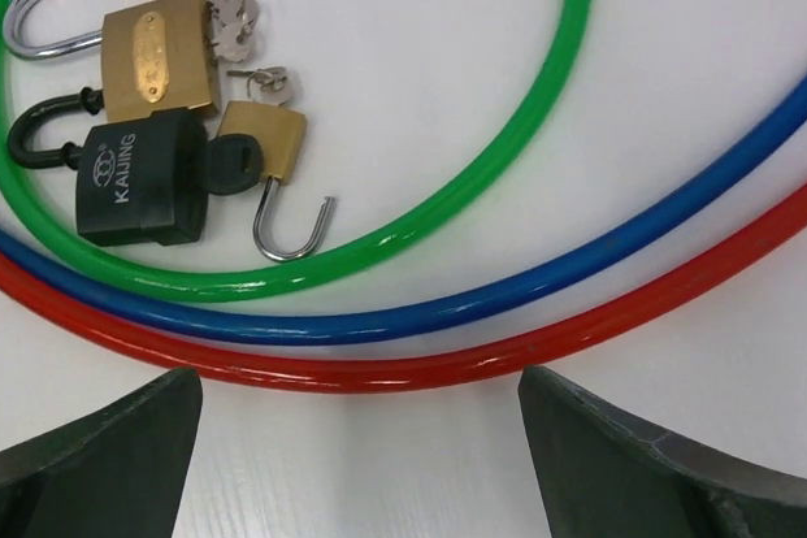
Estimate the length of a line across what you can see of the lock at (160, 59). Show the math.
Physical size ≈ 5.3 cm
Edges: (102, 63), (213, 56)
Size in pixels = √((213 - 102)² + (63 - 56)²) = 111 px
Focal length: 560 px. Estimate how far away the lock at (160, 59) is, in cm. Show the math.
Distance from the camera = focal length × physical size / size in pixels = 560 × 5.3 / 111 = 26.7 cm
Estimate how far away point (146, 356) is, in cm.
22.5
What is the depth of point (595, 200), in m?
0.223
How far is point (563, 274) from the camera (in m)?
0.208
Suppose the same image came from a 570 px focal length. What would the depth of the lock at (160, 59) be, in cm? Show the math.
Distance from the camera = focal length × physical size / size in pixels = 570 × 5.3 / 111 = 27.2 cm
